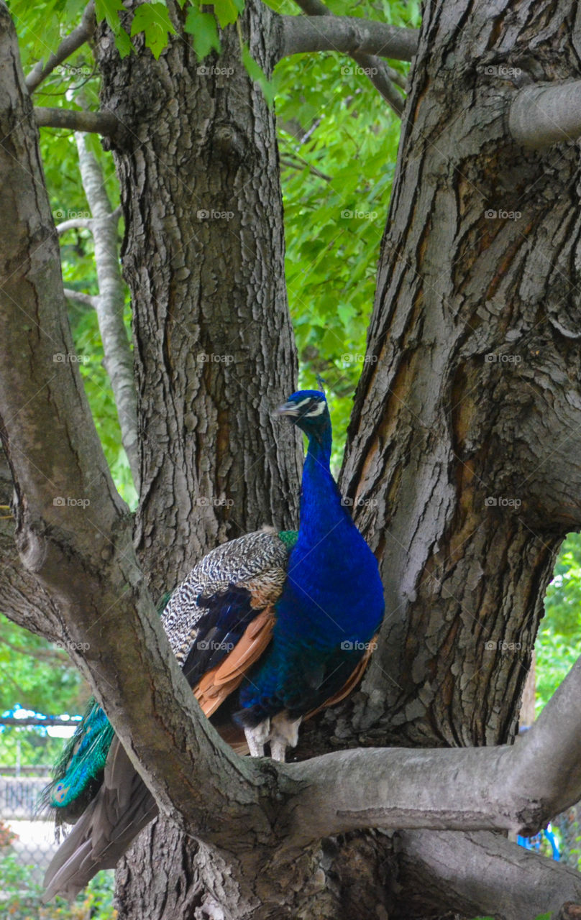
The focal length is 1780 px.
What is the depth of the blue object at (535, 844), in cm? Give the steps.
Edge pixels: (516, 842), (558, 842)
Actual size ≈ 23.3 cm
Size in pixels = 558 - 516 = 42 px
Depth = focal length × actual size / size in pixels = 1780 × 23.3 / 42 = 987.5 cm
